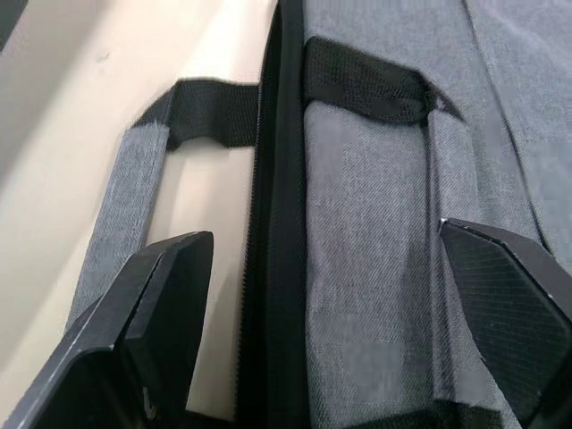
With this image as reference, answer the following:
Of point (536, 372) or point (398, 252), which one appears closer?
point (536, 372)

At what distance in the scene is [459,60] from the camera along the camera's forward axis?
162mm

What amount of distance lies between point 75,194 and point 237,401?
85 millimetres

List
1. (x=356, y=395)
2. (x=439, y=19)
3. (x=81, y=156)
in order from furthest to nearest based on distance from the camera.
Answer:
1. (x=439, y=19)
2. (x=81, y=156)
3. (x=356, y=395)

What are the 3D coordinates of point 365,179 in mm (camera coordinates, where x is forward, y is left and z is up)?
(118, -28, 11)

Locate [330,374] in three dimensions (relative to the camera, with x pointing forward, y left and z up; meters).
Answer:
(0.093, -0.012, -0.043)

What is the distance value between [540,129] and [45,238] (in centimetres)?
19.3

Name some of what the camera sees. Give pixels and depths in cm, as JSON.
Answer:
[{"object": "bag", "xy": [375, 222], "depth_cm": 11.2}]

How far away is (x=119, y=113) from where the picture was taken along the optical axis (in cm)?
13.5

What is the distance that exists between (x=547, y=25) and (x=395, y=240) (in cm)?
16.0

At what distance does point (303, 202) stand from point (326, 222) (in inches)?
0.40

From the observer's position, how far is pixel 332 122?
127 millimetres

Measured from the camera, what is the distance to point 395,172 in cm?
12.3

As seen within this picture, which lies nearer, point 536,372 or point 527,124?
point 536,372

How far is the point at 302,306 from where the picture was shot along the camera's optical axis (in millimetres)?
100

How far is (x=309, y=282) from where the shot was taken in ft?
0.34

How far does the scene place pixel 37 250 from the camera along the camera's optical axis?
0.11 metres

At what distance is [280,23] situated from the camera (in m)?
0.15
